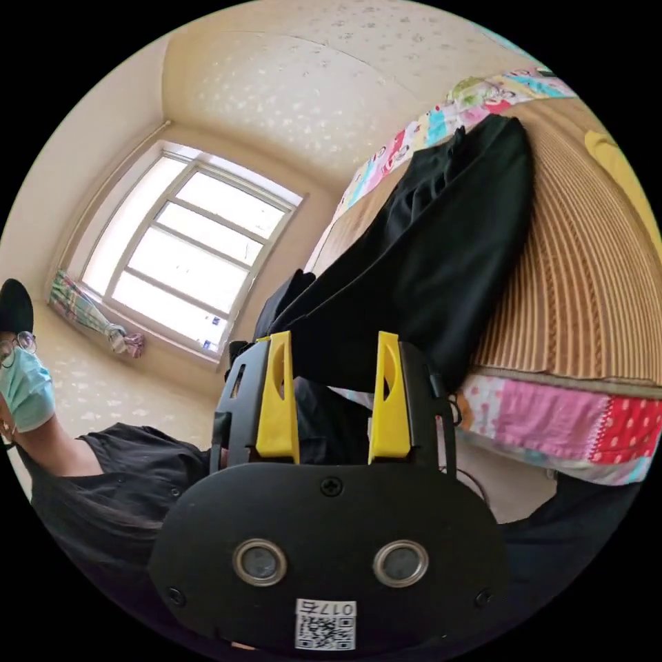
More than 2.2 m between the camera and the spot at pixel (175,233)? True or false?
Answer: false
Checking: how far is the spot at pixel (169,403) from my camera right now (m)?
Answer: about 1.04 m
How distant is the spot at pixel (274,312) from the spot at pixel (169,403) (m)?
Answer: about 1.11 m
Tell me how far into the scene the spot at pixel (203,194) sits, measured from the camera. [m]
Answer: about 1.35 m
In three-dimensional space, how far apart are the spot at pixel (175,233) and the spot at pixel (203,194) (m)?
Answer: about 0.49 m
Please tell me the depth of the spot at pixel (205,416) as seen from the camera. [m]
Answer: about 1.17 m
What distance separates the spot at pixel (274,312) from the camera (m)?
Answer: about 0.79 m
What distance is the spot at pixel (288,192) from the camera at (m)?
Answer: about 1.51 m
